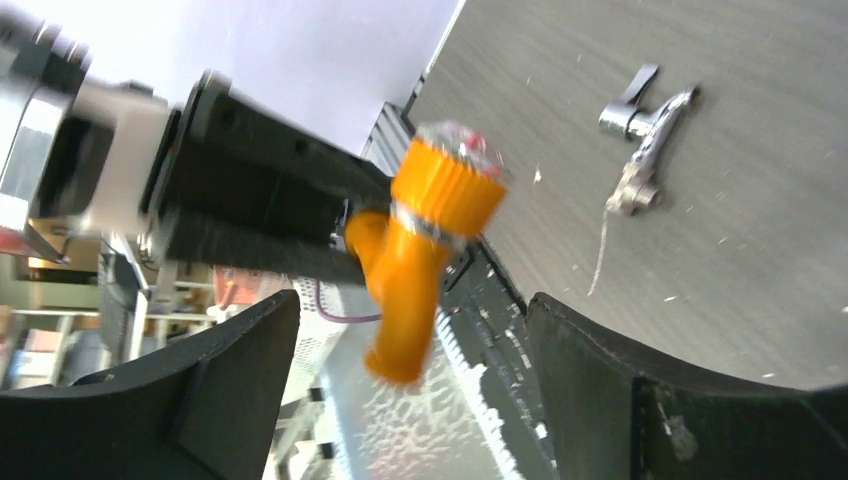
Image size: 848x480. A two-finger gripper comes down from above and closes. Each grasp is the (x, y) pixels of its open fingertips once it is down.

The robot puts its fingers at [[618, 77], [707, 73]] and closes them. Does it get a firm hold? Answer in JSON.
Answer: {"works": false, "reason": "slips"}

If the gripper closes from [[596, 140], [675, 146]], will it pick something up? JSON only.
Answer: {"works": true}

